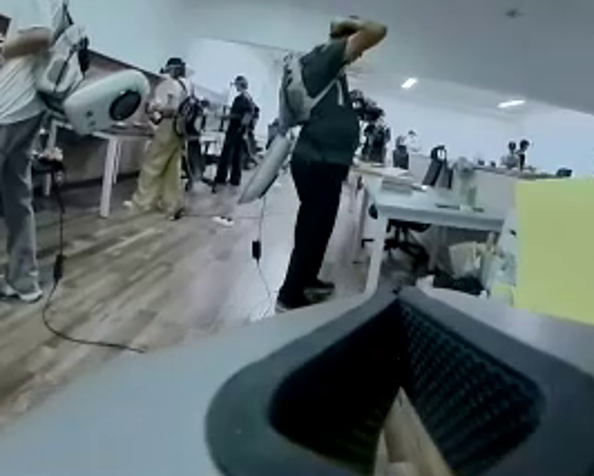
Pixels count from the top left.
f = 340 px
Query: what depth is the surface at (271, 59) at
Use cm. Digits only.
Result: 447
Query: what depth is the surface at (407, 1) at
Use cm. Digits only.
Result: 346
Query: what depth is the surface at (155, 280) at
Use cm. Digits only.
Result: 225
Query: what depth is the surface at (331, 121) at
Use cm. Digits only.
Result: 165
Query: what depth is the surface at (257, 90) at
Use cm. Digits only.
Result: 466
Query: what depth is the surface at (396, 5) at
Use cm. Digits only.
Result: 351
Query: Depth to the surface at (215, 3), please. Use cm. Digits only.
Result: 389
